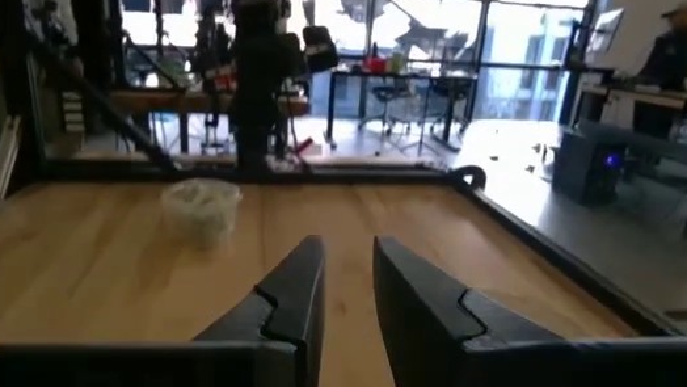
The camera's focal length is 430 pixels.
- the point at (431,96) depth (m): 4.150
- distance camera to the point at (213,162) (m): 0.768
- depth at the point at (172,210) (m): 0.491
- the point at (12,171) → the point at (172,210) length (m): 0.331
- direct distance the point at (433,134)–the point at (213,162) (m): 3.636
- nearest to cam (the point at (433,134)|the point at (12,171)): point at (12,171)
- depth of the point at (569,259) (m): 0.520
